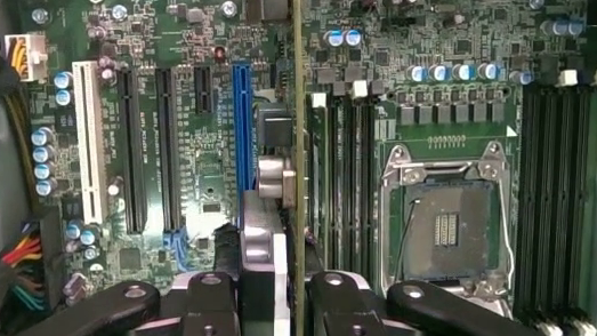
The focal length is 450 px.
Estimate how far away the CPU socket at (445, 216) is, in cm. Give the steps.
Physical span ≈ 7.3 cm
Edges: (379, 219), (501, 214)
Span in the image = sqrt((501 - 379)^2 + (219 - 214)^2) = 122 px
Distance from the camera = focal length * physical span / span in the image = 450 * 7.3 / 122 = 26.9 cm
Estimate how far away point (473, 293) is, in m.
0.26
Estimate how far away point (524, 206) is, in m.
0.26
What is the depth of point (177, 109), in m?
0.24
